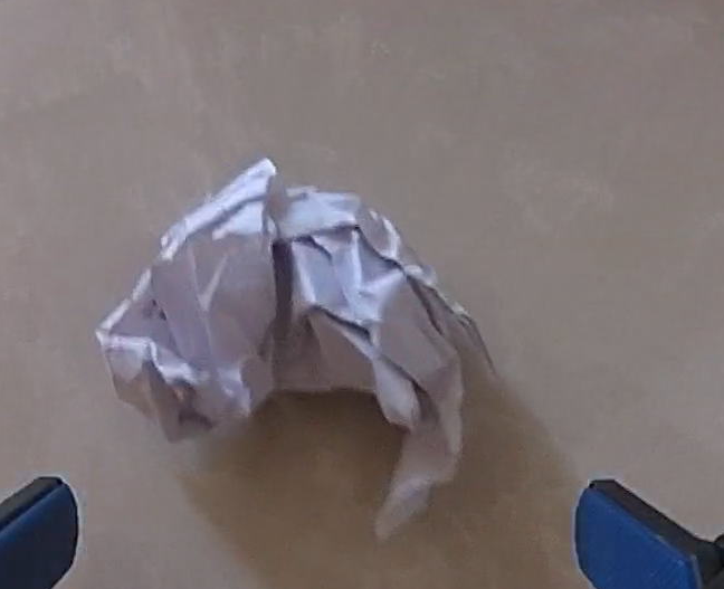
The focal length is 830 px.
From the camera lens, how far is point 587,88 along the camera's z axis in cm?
23.6

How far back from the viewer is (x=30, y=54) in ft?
0.740

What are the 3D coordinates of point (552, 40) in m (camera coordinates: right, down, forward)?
(0.059, -0.078, 0.243)

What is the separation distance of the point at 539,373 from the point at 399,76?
0.307ft

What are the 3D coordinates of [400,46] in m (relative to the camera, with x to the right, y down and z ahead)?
(0.012, -0.072, 0.236)

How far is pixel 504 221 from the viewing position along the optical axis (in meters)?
0.213

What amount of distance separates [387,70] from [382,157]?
30 millimetres

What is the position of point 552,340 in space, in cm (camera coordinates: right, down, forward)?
(4.6, 1.1, 19.9)

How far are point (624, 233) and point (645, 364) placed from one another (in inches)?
1.48

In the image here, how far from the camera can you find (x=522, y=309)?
0.202 metres

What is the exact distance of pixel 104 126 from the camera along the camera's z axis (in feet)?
0.707

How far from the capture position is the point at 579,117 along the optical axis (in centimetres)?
23.1

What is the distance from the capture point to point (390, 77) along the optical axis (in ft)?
0.754

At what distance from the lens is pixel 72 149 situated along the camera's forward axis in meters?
0.212

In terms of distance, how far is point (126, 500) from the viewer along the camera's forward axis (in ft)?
0.578
